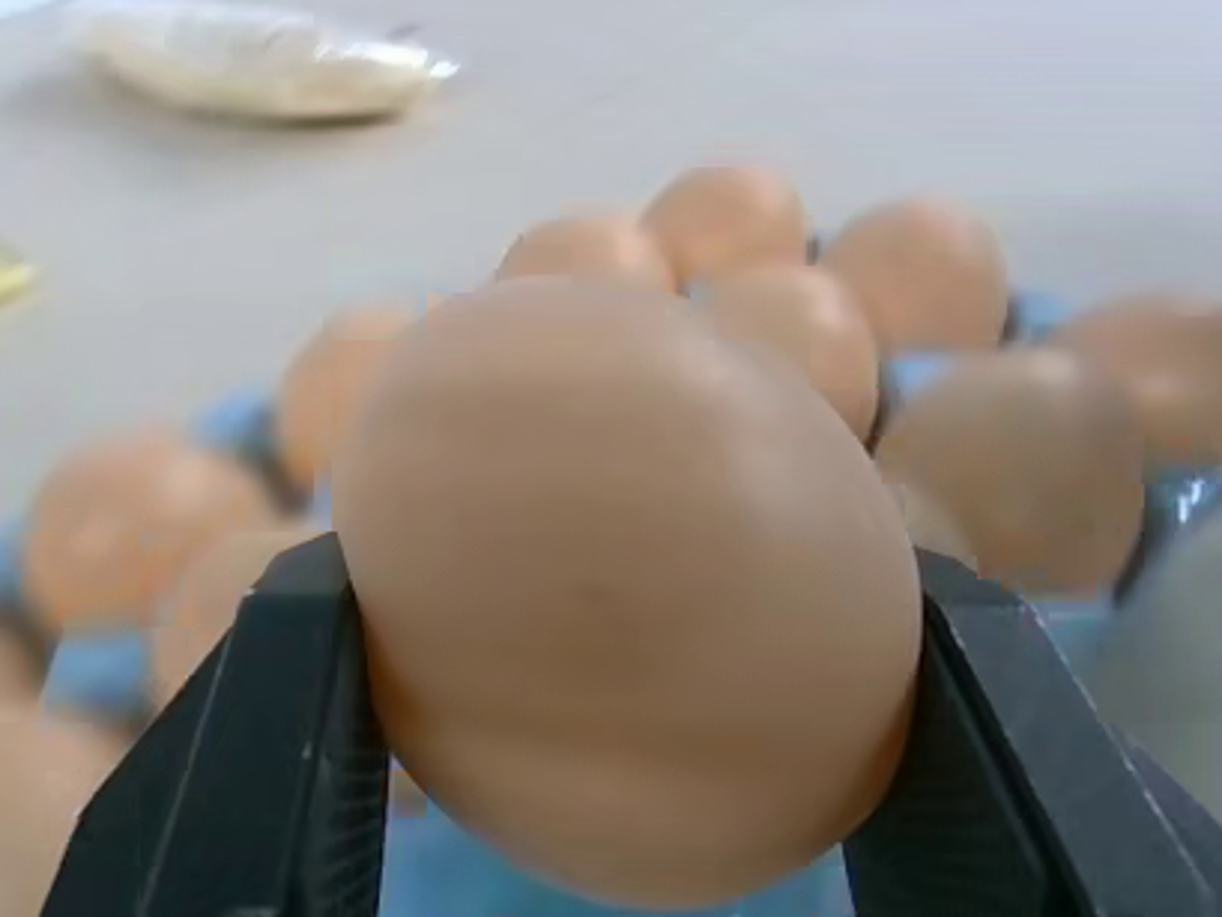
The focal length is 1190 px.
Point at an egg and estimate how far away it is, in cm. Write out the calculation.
Pixel: (625, 545)
Opposite edges: (361, 423), (885, 772)
Apparent span = sqrt((885 - 361)^2 + (772 - 423)^2) = 630 px
True span ≈ 4.3 cm
Depth = focal length * true span / apparent span = 1190 * 4.3 / 630 = 8.1 cm
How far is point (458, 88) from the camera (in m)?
0.501
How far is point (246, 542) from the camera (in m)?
0.179
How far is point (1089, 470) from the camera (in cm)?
17.0
